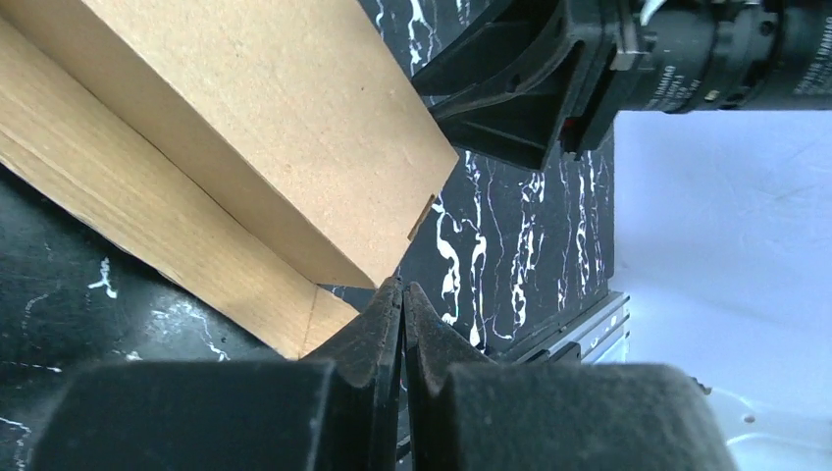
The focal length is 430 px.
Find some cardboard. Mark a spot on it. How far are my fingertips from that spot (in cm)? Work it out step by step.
Where the fingertips would meet: at (401, 290), depth ≈ 14.9 cm
Cardboard: at (77, 152), depth ≈ 15.5 cm
Forward = object depth − fingertip depth = 15.5 − 14.9 = 0.6 cm
Right of the fingertips ≈ -12.0 cm
Down from the fingertips ≈ -5.0 cm
Straight-line distance = √(forward² + right² + down²) = √(0.6² + (-12.0)² + (-5.0)²) = 13.0 cm
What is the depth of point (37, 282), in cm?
15.2
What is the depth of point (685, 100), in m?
0.191
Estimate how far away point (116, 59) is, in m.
0.132
